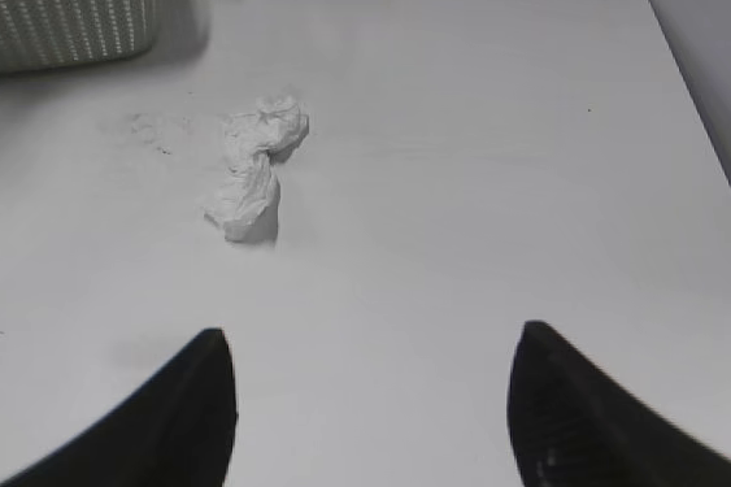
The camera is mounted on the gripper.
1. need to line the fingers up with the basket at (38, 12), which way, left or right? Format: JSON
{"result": "left"}
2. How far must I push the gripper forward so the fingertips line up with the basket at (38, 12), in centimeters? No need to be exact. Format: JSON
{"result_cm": 38}
